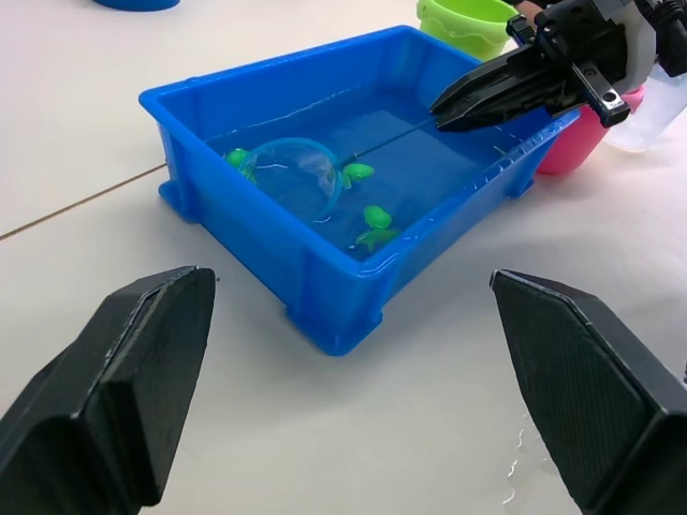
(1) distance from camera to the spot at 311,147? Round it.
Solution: About 30 centimeters from the camera.
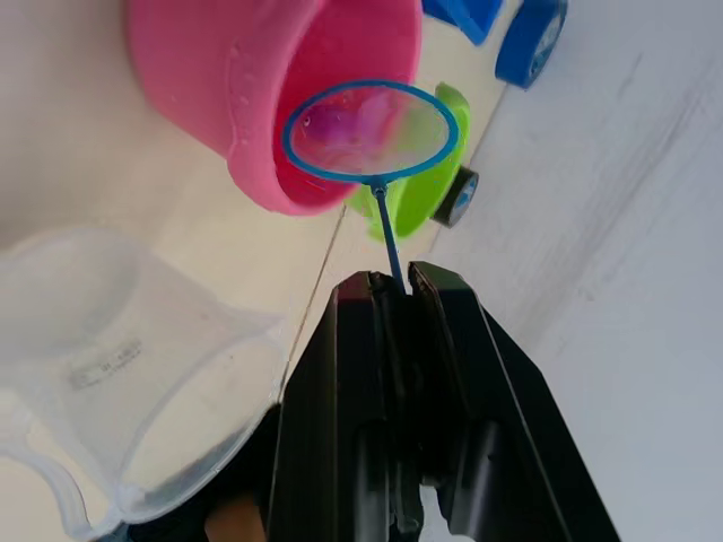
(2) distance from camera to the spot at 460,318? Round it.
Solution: About 7 centimeters from the camera.
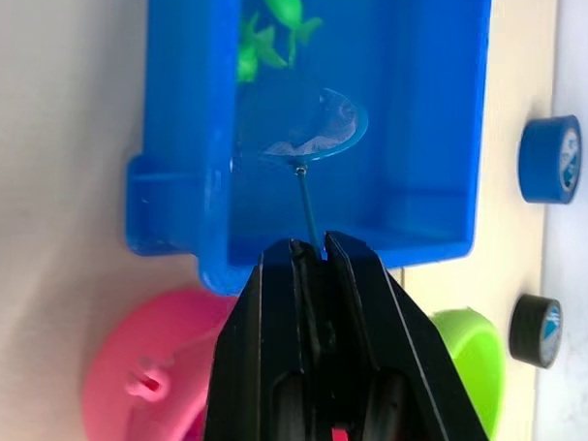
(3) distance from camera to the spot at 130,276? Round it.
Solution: About 16 centimeters from the camera.
